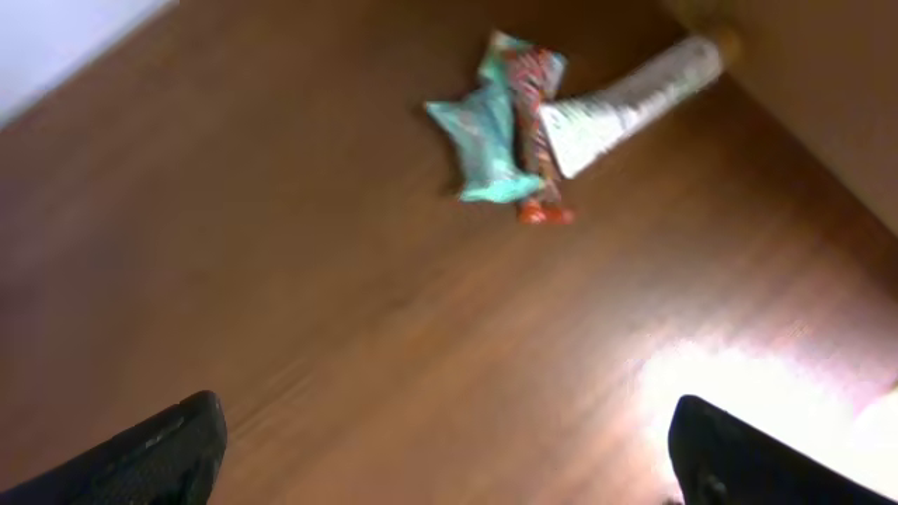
Q: how far are the fingertips from the red wrapper located at 533,118? I need it in mm.
=> 408 mm
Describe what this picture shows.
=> A gripper's two black fingers are held over a shiny brown surface where three small wrapper-like items, one teal, one red and one whitish, lie close together near the top.
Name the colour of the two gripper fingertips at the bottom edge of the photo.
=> Black
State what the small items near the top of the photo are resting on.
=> The small items are lying on a brown, wood-like surface.
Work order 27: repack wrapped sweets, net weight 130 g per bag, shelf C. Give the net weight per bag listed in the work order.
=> The net weight listed is 130 g per bag.
